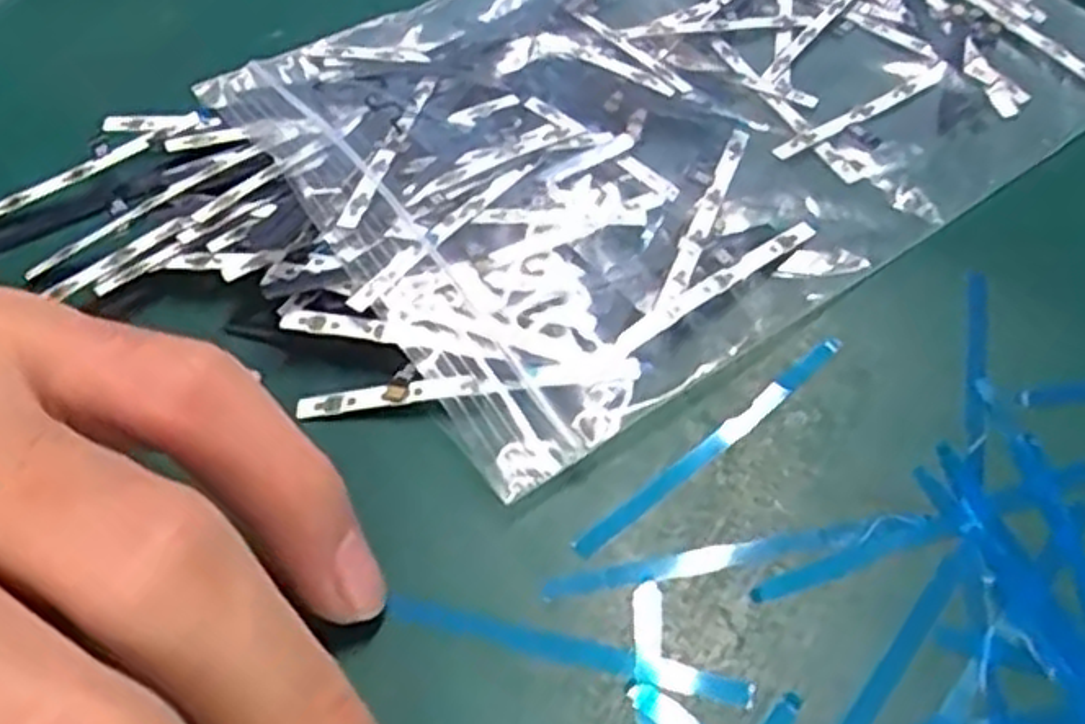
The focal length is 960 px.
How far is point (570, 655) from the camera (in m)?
0.14
